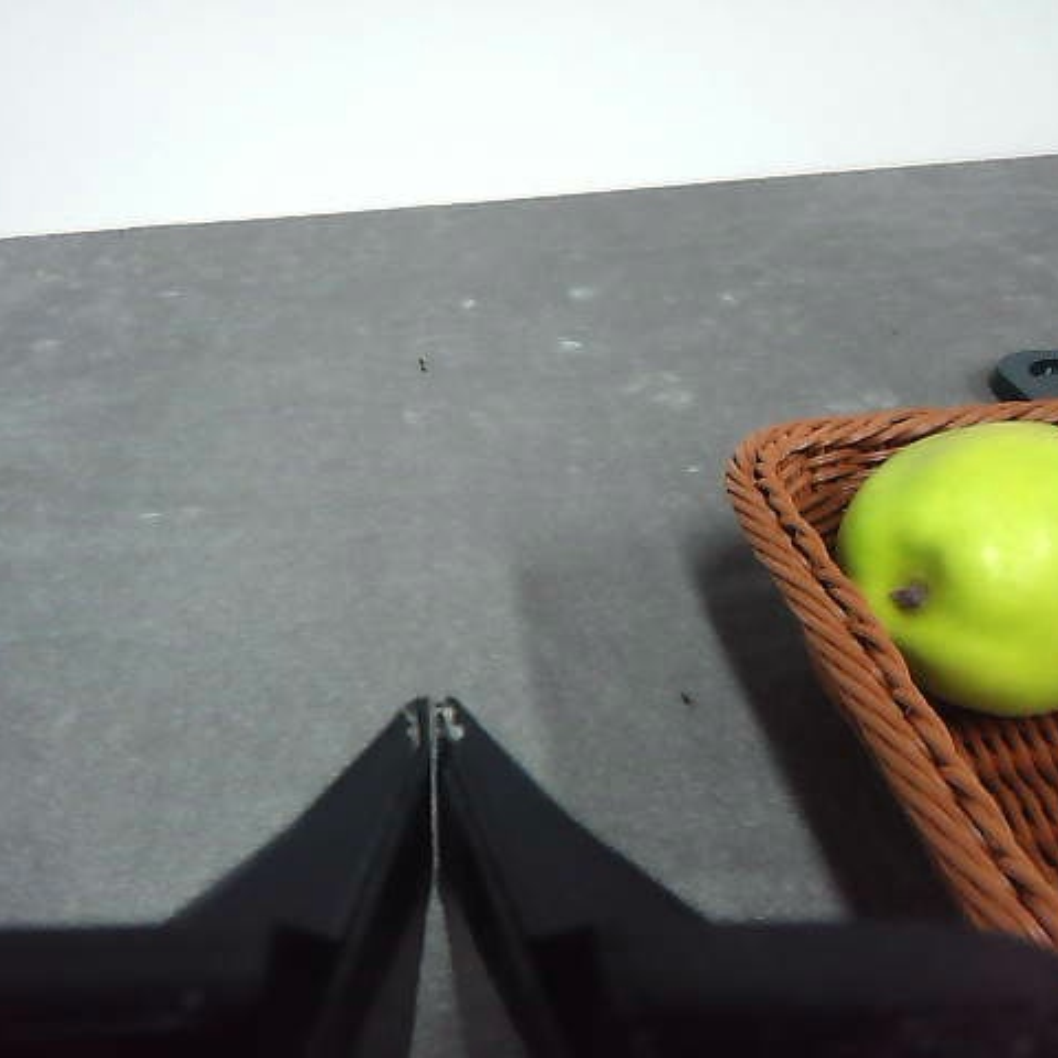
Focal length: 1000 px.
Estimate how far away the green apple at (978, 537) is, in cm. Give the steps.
Real size: about 7.0 cm
Edges: (978, 426), (978, 710)
Size in pixels = 710 - 426 = 284 px
Depth = focal length * real size / size in pixels = 1000 * 7.0 / 284 = 24.6 cm
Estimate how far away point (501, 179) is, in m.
0.714
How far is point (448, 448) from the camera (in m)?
0.432
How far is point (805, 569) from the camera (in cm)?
24.0
